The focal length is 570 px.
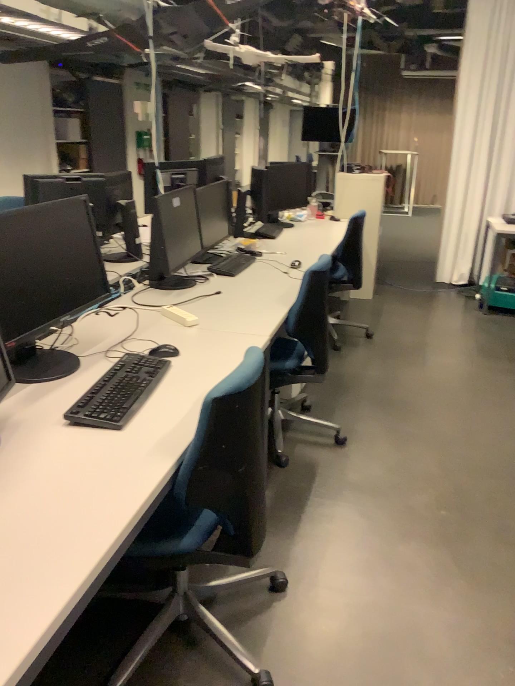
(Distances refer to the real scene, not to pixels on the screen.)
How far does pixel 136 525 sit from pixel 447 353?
324cm

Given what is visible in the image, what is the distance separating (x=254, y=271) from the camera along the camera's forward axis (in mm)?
3174

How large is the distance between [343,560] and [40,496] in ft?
4.10

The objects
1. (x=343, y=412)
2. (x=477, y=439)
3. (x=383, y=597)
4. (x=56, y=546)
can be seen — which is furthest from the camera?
(x=343, y=412)

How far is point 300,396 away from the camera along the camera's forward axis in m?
3.17

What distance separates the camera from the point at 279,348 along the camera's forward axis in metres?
2.61

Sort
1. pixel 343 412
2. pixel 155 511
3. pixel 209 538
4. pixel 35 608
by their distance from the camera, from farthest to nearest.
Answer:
pixel 343 412 > pixel 209 538 > pixel 155 511 > pixel 35 608

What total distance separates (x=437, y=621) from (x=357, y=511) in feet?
1.90

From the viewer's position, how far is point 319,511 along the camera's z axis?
2344 millimetres

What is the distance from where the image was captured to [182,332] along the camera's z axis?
2232mm

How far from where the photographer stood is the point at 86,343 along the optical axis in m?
2.08

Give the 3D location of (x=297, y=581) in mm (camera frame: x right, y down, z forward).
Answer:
(144, 857, 1977)

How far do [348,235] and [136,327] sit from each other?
2376 millimetres

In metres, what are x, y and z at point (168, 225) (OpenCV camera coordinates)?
(-0.45, -0.57, 2.93)

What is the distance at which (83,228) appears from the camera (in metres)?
1.90

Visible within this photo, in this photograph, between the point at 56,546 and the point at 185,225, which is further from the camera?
the point at 185,225

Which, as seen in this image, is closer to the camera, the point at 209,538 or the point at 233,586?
the point at 209,538

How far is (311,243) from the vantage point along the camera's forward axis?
381cm

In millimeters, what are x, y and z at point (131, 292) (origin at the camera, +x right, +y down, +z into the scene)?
(-604, -210, 2746)

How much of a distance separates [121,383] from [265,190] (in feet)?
9.91

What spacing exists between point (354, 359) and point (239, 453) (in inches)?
99.9

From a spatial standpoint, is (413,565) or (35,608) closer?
(35,608)

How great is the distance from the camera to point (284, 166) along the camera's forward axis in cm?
468
